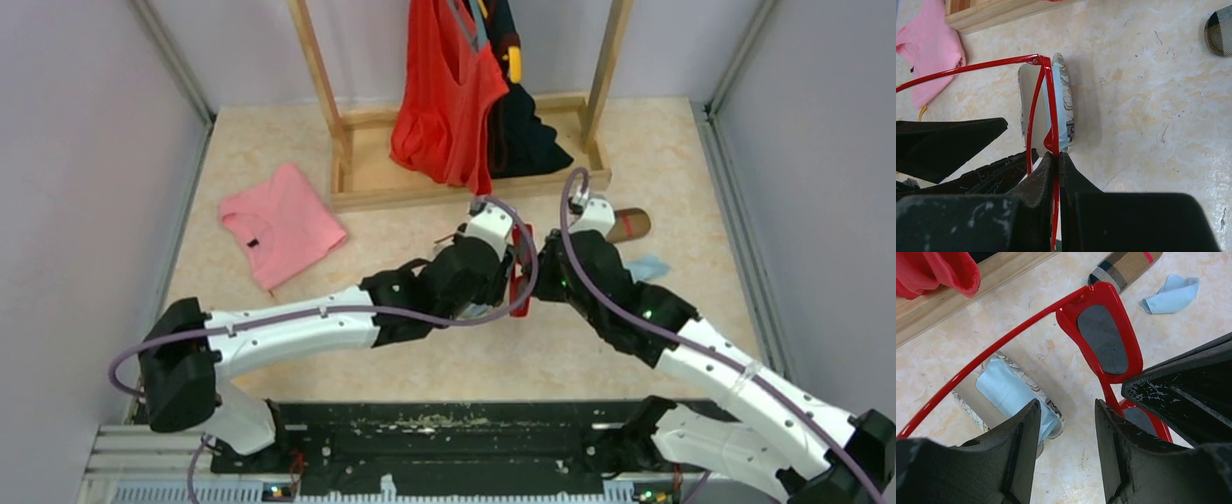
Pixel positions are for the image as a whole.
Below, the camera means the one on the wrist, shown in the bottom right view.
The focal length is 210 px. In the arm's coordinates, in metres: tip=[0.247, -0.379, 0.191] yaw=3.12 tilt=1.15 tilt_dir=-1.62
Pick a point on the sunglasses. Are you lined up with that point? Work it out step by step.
Sunglasses: at (1103, 338)
Where the gripper would land if it went straight down: (1064, 419)
Gap right in the picture ~ 0.022 m
Gap up in the picture ~ 0.038 m
Picture right, in the arm's axes = (cos(yaw), sin(yaw)) = (cos(3.12), sin(3.12)) = (-1.000, 0.022)
Picture up, in the arm's axes = (-sin(yaw), cos(yaw)) = (-0.022, -1.000)
Move = gap right * picture right + gap up * picture up = 0.022 * (-1.000, 0.022) + 0.038 * (-0.022, -1.000) = (-0.023, -0.038) m
New position = tip + move = (0.247, -0.379) + (-0.023, -0.038) = (0.224, -0.417) m
Length of the move = sqrt((-0.023)**2 + (-0.038)**2) = 0.044 m
Lined up (within 0.02 m)? 0.044 >= 0.02, so no
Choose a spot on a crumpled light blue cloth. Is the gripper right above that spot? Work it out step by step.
Crumpled light blue cloth: at (1172, 295)
Where the gripper would land if it went straight down: (1064, 419)
Gap right in the picture ~ 0.179 m
Gap up in the picture ~ 0.203 m
Picture right, in the arm's axes = (cos(yaw), sin(yaw)) = (cos(3.12), sin(3.12)) = (-1.000, 0.022)
Picture up, in the arm's axes = (-sin(yaw), cos(yaw)) = (-0.022, -1.000)
Move = gap right * picture right + gap up * picture up = 0.179 * (-1.000, 0.022) + 0.203 * (-0.022, -1.000) = (-0.183, -0.199) m
New position = tip + move = (0.247, -0.379) + (-0.183, -0.199) = (0.064, -0.578) m
Length of the move = sqrt((-0.183)**2 + (-0.199)**2) = 0.270 m
Lined up (within 0.02 m)? 0.270 >= 0.02, so no
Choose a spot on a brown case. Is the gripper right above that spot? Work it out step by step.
Brown case: at (1127, 268)
Where the gripper would land if it went straight down: (1064, 419)
Gap right in the picture ~ 0.105 m
Gap up in the picture ~ 0.247 m
Picture right, in the arm's axes = (cos(yaw), sin(yaw)) = (cos(3.12), sin(3.12)) = (-1.000, 0.022)
Picture up, in the arm's axes = (-sin(yaw), cos(yaw)) = (-0.022, -1.000)
Move = gap right * picture right + gap up * picture up = 0.105 * (-1.000, 0.022) + 0.247 * (-0.022, -1.000) = (-0.110, -0.245) m
New position = tip + move = (0.247, -0.379) + (-0.110, -0.245) = (0.137, -0.624) m
Length of the move = sqrt((-0.110)**2 + (-0.245)**2) = 0.269 m
Lined up (within 0.02 m)? 0.269 >= 0.02, so no
